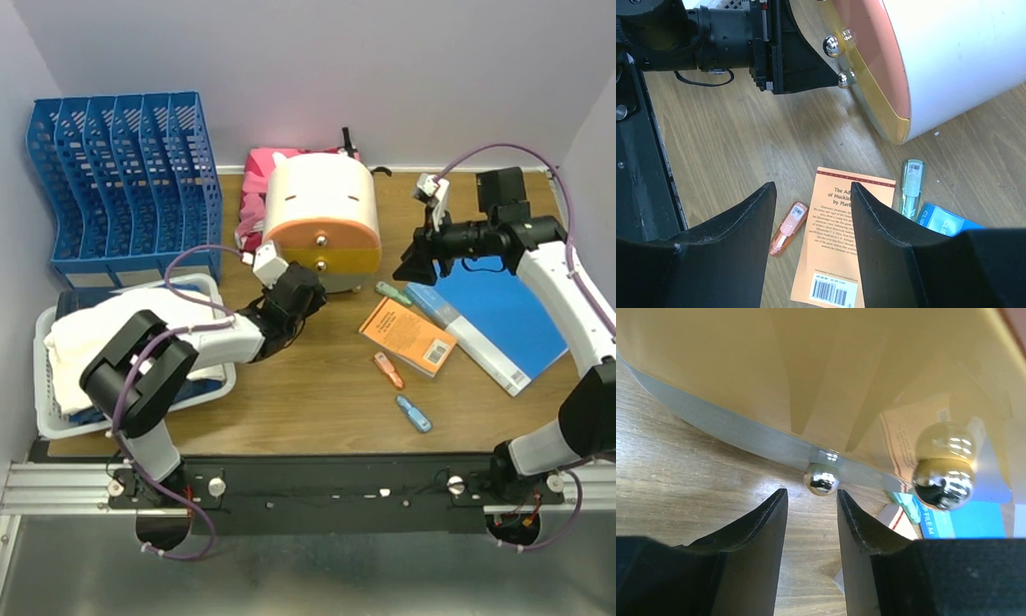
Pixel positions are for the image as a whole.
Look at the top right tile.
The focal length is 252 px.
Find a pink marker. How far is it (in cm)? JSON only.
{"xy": [787, 228], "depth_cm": 35.5}
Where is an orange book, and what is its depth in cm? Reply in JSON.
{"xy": [840, 243], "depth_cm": 32.7}
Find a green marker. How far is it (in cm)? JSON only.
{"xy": [910, 186], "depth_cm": 32.7}
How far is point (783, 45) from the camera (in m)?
0.254
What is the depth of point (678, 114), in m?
0.449
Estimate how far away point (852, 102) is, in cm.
38.0
